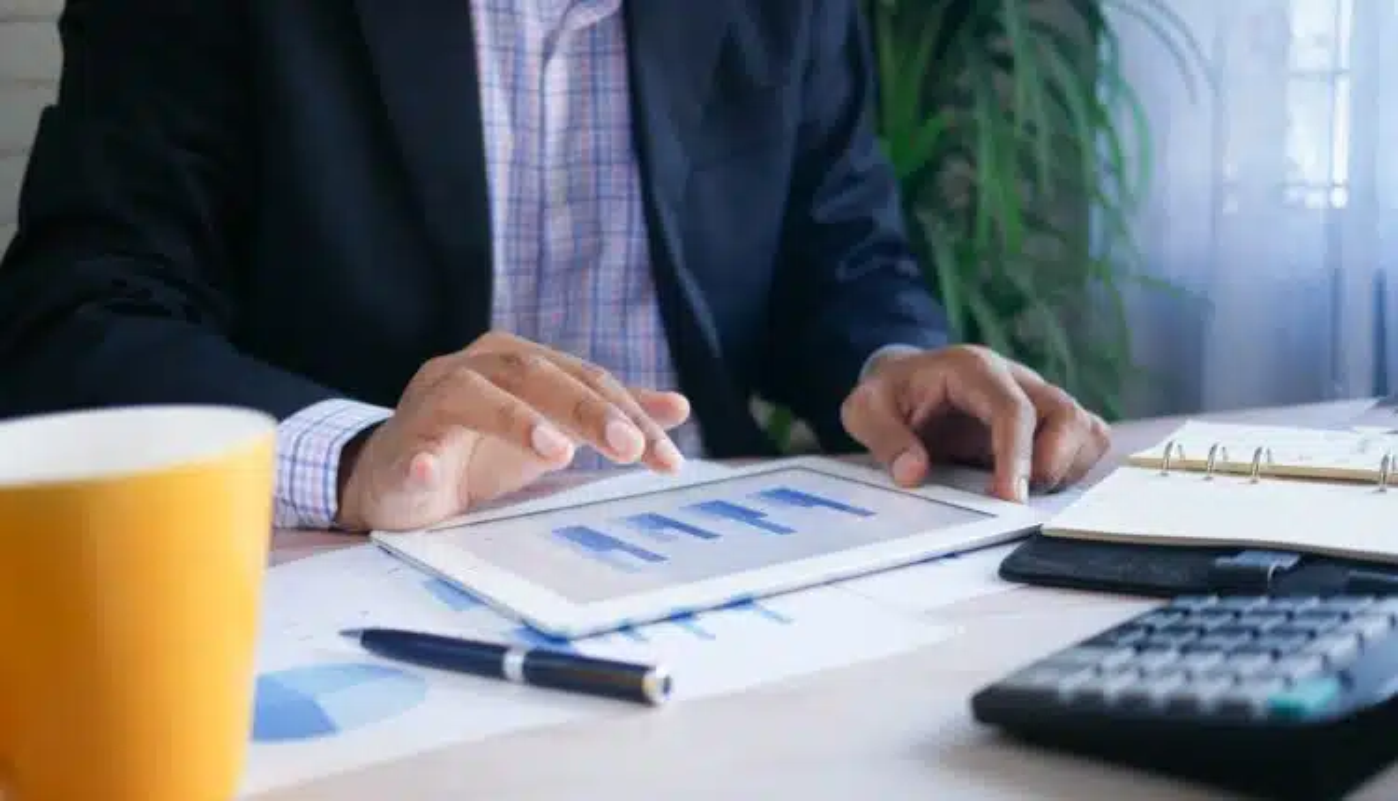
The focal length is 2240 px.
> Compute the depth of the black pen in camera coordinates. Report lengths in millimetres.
Approx. 806 mm.
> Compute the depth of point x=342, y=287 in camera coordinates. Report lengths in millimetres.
Approx. 1301 mm.
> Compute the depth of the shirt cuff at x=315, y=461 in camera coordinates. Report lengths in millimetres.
Approx. 1046 mm.
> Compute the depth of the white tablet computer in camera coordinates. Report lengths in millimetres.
Approx. 975 mm.
